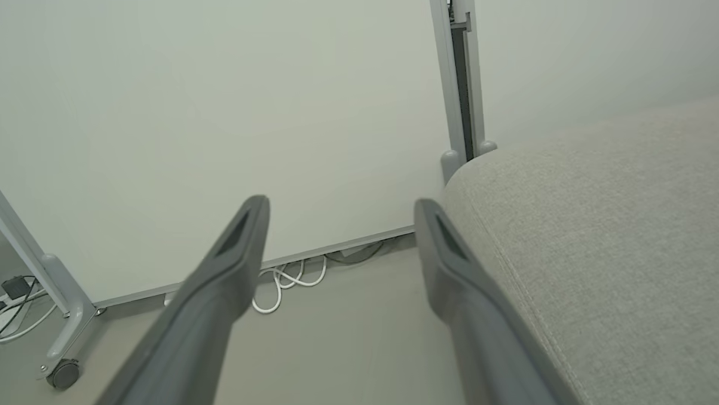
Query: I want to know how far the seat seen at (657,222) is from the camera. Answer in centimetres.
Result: I'd estimate 28.8 cm.
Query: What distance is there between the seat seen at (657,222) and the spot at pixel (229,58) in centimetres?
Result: Straight line: 65.3 cm.
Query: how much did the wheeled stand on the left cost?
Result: the photo doesn't show its price, so i can't tell.
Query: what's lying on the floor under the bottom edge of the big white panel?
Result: some looped cables
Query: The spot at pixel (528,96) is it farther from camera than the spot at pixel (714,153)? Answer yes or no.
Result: Yes.
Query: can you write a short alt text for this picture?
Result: a gripper's two grey fingers reach out over a grey floor, with white panels ahead and a fabric-covered surface on the right.
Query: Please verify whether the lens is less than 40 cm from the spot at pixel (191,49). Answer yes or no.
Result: No.
